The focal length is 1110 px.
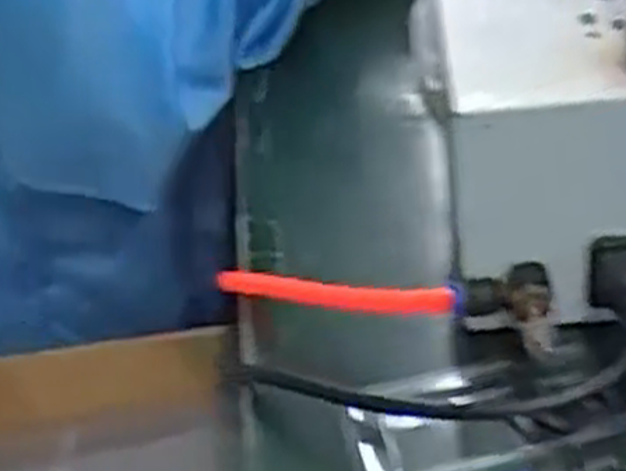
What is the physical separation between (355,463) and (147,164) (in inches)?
10.87

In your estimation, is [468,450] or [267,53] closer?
[468,450]

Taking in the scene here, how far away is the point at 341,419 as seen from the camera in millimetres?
399

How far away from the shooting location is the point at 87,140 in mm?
622

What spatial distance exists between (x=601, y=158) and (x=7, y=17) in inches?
13.99

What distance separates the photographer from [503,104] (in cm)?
37.8

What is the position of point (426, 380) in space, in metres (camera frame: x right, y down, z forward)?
(0.043, 0.055, 0.414)

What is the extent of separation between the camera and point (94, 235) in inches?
30.68

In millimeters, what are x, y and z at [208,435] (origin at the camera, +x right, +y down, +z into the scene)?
(-66, 128, 710)

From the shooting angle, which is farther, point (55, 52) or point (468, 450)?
point (55, 52)

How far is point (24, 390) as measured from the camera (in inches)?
29.13

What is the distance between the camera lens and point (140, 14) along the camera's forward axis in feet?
1.983

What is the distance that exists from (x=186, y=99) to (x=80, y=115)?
0.195 ft

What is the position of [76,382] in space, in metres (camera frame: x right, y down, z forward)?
(-0.155, 0.097, 0.736)

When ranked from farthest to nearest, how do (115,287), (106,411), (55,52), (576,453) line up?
1. (115,287)
2. (106,411)
3. (55,52)
4. (576,453)

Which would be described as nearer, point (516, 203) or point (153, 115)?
point (516, 203)

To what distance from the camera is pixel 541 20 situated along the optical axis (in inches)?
16.59

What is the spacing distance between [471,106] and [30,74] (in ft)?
1.024

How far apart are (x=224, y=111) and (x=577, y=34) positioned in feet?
0.900

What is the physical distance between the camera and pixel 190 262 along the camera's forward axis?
800 millimetres

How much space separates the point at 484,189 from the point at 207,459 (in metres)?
0.348

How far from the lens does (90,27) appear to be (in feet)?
1.974

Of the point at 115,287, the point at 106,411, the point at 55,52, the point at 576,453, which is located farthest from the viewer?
the point at 115,287
